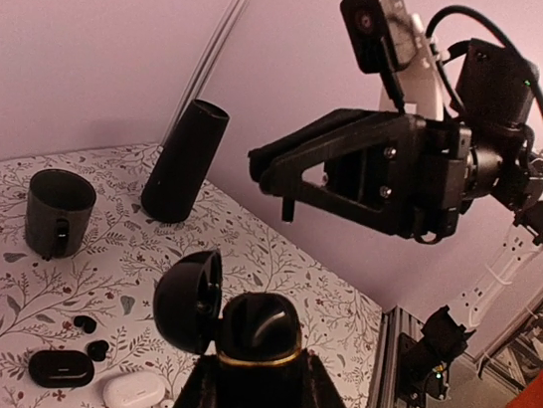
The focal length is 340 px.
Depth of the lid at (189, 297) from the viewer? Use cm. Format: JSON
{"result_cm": 7.6}
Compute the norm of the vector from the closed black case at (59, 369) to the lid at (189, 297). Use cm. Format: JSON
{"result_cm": 27.8}
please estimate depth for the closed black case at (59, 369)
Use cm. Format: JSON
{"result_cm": 24.6}
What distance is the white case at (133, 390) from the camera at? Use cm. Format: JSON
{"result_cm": 27.5}
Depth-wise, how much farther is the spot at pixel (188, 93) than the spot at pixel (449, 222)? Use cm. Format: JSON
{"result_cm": 66.4}
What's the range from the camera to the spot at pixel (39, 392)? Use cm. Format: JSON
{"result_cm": 23.2}
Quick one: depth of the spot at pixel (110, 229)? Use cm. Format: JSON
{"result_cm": 48.9}
